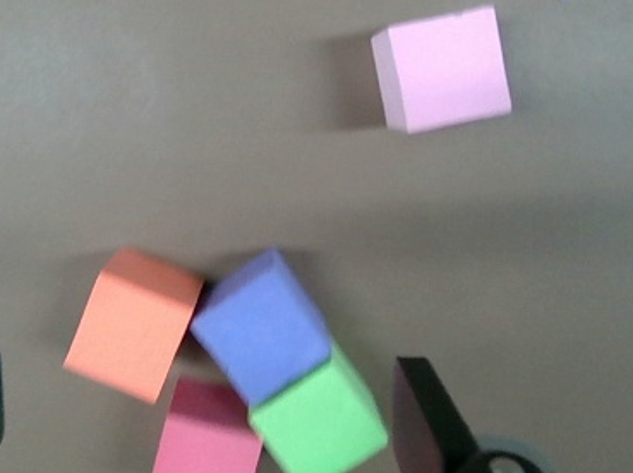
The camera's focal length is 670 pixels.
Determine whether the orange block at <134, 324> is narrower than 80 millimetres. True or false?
True.
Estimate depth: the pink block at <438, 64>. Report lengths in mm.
367 millimetres.
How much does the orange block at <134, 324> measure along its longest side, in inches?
3.2 inches.
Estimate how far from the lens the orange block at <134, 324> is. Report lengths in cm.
38.5 centimetres.
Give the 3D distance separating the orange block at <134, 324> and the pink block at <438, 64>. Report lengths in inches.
9.0 inches.
